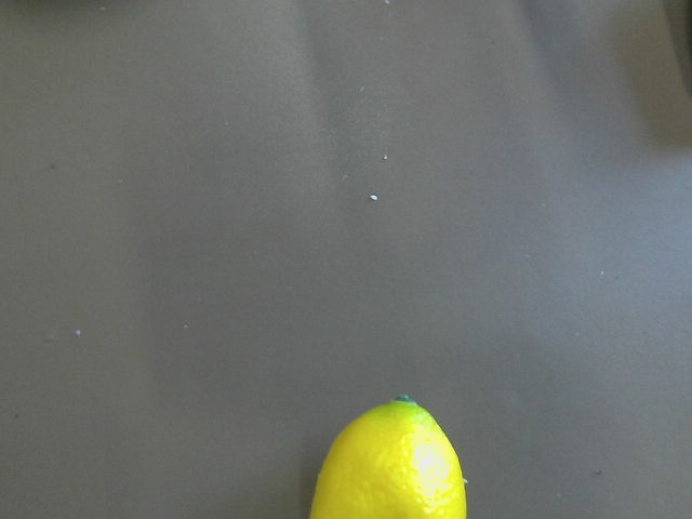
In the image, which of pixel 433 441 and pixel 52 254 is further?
pixel 52 254

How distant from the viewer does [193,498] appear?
23.9cm

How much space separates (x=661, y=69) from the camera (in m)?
0.275

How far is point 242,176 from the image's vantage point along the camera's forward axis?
0.273 meters

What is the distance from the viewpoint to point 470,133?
272 millimetres

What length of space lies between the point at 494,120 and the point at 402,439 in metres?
0.176

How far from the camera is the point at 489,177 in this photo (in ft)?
0.874

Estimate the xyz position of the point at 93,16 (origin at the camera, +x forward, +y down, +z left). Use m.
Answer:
(0.299, -0.145, 0.153)

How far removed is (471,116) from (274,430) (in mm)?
195

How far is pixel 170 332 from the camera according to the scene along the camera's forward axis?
0.842ft

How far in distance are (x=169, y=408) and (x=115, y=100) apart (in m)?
0.175

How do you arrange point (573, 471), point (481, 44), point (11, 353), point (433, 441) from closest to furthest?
1. point (433, 441)
2. point (573, 471)
3. point (11, 353)
4. point (481, 44)

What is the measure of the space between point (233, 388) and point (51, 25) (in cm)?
24.4

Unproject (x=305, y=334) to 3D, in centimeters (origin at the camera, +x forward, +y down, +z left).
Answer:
(25.3, 3.9, 2.1)

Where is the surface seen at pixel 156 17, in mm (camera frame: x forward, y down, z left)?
(297, -143, 114)

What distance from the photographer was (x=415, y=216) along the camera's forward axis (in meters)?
0.264

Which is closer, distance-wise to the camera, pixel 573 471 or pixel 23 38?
pixel 573 471

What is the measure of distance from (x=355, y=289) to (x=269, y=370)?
59 mm

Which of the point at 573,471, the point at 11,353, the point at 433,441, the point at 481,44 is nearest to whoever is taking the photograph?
the point at 433,441

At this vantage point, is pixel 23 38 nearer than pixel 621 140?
No

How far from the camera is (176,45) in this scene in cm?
29.2

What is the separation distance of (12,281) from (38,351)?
0.042 metres

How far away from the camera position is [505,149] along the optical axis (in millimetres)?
269
